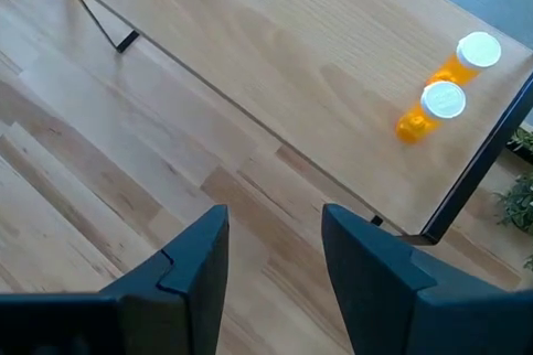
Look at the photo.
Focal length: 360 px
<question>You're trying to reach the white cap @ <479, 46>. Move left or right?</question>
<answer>right</answer>
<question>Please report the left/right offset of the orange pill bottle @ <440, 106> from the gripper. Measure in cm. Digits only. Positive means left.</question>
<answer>-11.5</answer>
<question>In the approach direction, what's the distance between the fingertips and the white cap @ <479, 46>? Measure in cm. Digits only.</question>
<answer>16.0</answer>
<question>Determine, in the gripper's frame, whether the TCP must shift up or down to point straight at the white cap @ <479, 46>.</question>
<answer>up</answer>
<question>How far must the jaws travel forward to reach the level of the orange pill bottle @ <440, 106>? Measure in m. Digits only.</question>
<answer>0.133</answer>
